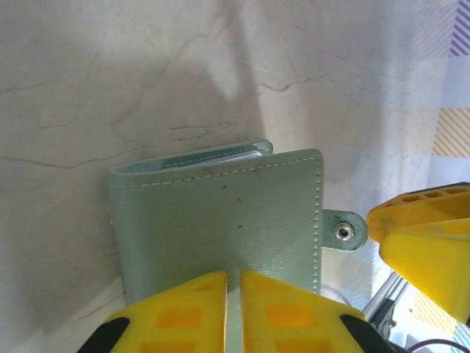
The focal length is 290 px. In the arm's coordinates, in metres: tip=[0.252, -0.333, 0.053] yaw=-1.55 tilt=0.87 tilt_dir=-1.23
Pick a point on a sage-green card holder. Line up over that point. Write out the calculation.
Sage-green card holder: at (196, 213)
Where the gripper would land: (168, 254)
Offset right in the picture ≈ -0.006 m, after correcting for the viewing angle (in raw pixels, the point is right of the landing spot)
Offset up in the picture ≈ 0.025 m
Picture right, in the arm's axes = (cos(yaw), sin(yaw)) = (cos(-1.55), sin(-1.55)) = (0.021, -1.000)
Picture up, in the arm's axes = (-sin(yaw), cos(yaw)) = (1.000, 0.021)
Move = offset right × picture right + offset up × picture up = -0.006 × (0.021, -1.000) + 0.025 × (1.000, 0.021) = (0.025, 0.007) m
Target = tip + move = (0.252, -0.333) + (0.025, 0.007) = (0.277, -0.326) m
Distance to move = √(0.025² + 0.007²) = 0.026 m
Lined up before moving (within 0.02 m)? 0.026 ≥ 0.02, so no
